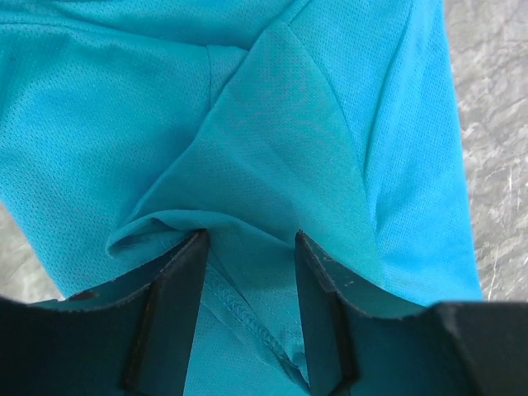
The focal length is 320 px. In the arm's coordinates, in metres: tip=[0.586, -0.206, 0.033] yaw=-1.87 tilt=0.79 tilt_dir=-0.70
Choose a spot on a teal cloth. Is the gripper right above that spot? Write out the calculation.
Teal cloth: pixel (250, 121)
Where the gripper would land: (250, 238)
Gap right in the image ~ 0.000 m
Gap up in the image ~ 0.053 m
Image right, in the arm's axes = (cos(yaw), sin(yaw)) = (cos(-1.87), sin(-1.87)) = (-0.295, -0.956)
Image up, in the arm's axes = (-sin(yaw), cos(yaw)) = (0.956, -0.295)
Move = gap right * image right + gap up * image up = 0.000 * (-0.295, -0.956) + 0.053 * (0.956, -0.295) = (0.051, -0.016) m
Goal = tip + move = (0.586, -0.206) + (0.051, -0.016) = (0.637, -0.222) m
Distance to move = sqrt(0.051**2 + (-0.016)**2) = 0.053 m
Lined up (within 0.02 m)? 0.053 >= 0.02, so no
